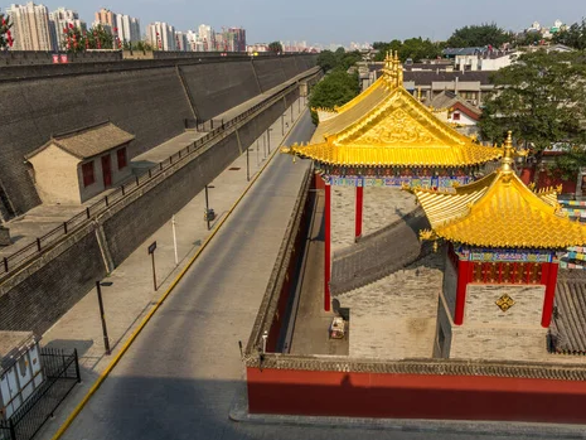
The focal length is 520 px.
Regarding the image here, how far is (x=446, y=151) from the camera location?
65.9 ft

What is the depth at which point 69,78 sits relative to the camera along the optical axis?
35614 mm

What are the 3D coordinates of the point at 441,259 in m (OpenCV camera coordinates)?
(4.75, 1.25, 16.49)

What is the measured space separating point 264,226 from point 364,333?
57.4 ft

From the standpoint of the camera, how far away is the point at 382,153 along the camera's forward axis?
2032 centimetres

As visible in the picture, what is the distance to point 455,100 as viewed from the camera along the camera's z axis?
4972 cm

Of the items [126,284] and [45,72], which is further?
[45,72]

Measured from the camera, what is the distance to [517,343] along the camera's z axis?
48.7ft

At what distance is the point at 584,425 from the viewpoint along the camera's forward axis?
571 inches

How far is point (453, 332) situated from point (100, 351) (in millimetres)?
12688

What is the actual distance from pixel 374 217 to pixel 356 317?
5.46 metres

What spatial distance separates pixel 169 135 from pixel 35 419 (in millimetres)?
36845

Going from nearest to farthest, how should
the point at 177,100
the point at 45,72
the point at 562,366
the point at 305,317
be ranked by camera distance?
1. the point at 562,366
2. the point at 305,317
3. the point at 45,72
4. the point at 177,100

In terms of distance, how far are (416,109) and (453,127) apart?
2577 mm

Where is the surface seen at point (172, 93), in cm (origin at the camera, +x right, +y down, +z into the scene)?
(-1235, -1290, 5364)

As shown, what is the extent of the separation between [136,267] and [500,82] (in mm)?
27398

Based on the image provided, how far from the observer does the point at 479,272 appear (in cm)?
1453

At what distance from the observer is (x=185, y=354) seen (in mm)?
19233

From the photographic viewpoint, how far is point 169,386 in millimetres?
17412

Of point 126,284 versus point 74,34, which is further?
point 74,34

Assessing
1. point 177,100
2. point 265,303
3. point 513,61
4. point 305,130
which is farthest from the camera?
point 305,130

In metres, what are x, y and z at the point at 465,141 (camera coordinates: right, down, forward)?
(6.73, -3.04, 20.05)

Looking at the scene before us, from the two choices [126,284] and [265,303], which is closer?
[265,303]
